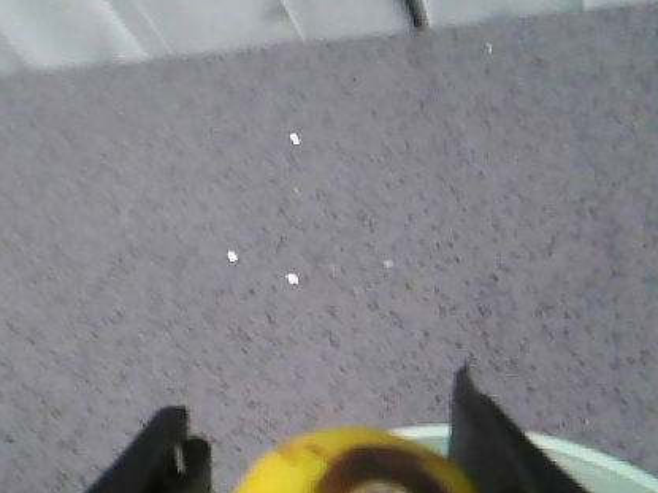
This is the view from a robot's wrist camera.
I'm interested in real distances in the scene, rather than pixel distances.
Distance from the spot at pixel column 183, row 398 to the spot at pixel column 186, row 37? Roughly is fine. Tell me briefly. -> Somewhere around 31 centimeters.
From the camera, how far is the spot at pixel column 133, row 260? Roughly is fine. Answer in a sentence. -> It's about 47 centimeters away.
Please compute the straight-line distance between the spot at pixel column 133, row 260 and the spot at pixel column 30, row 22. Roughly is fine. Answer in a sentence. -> The distance is about 27 centimeters.
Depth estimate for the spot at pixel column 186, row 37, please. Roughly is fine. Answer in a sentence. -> It's roughly 59 centimeters from the lens.
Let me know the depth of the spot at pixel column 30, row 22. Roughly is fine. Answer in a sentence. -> Its depth is about 62 centimeters.
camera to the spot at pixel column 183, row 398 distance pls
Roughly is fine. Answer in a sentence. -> The camera is 39 centimeters from the spot at pixel column 183, row 398.
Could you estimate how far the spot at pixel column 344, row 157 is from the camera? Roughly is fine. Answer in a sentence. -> It's 47 centimeters away.
